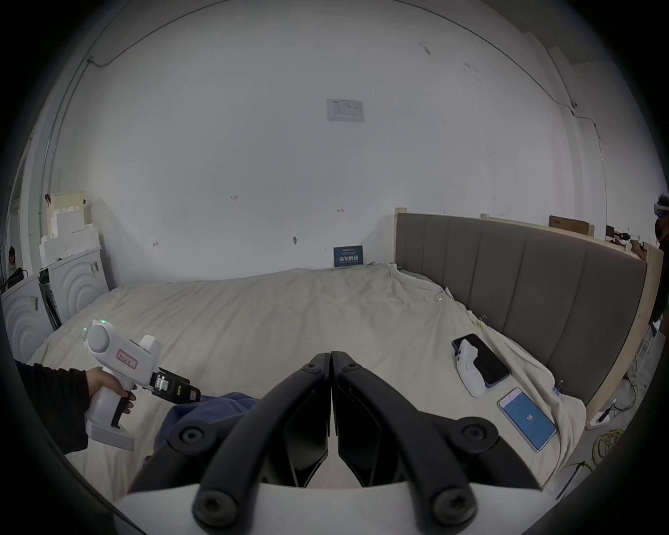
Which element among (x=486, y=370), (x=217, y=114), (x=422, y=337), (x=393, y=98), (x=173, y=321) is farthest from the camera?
(x=393, y=98)

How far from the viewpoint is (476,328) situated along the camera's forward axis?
0.443 m

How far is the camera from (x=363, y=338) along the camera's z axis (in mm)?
497

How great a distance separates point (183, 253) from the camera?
102.2 cm

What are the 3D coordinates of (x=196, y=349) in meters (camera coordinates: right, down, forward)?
(-0.389, 0.228, 0.438)

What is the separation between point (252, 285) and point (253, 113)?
3.265 feet

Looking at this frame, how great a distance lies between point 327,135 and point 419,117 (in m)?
0.659

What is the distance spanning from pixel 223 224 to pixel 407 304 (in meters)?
1.051

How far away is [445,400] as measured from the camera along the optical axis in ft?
0.936

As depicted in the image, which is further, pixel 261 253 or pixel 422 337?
pixel 261 253

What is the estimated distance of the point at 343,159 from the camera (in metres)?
1.035

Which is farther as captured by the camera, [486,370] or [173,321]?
[173,321]

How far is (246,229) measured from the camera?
1.059 metres

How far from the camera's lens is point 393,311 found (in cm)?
60.4

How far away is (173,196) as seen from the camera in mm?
915

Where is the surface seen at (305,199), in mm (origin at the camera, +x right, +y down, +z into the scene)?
(-164, -387, 1072)

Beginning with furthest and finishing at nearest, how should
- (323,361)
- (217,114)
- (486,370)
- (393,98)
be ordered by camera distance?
(393,98) > (217,114) > (486,370) > (323,361)

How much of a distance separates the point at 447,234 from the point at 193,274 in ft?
4.558

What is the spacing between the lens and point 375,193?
1118 mm

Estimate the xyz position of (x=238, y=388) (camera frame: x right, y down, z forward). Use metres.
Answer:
(-0.204, 0.256, 0.339)

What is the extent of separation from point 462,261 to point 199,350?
84.2 centimetres

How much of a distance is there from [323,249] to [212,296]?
26.16 inches

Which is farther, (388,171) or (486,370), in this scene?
(388,171)
